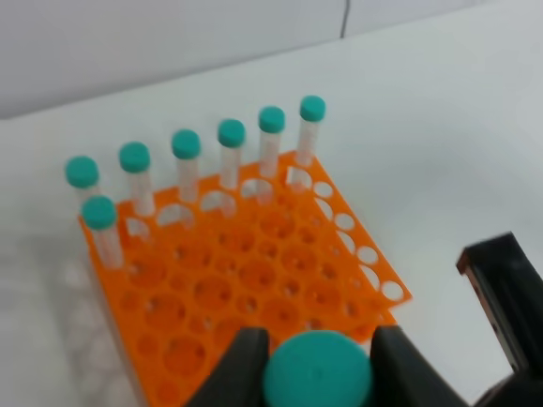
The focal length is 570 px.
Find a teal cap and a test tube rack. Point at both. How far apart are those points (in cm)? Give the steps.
Teal cap: at (317, 382), depth ~ 10.4 cm
Test tube rack: at (291, 266), depth ~ 44.7 cm
Offset in the image plane ~ 1.2 cm
Depth offset = 44.7 - 10.4 = 34.3 cm
Distance = sqrt(offset in the image plane**2 + depth offset**2) = sqrt(1.2**2 + 34.3**2) = 34.3 cm
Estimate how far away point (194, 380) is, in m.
0.376
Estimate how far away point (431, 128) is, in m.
0.619
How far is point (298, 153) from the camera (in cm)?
48.6
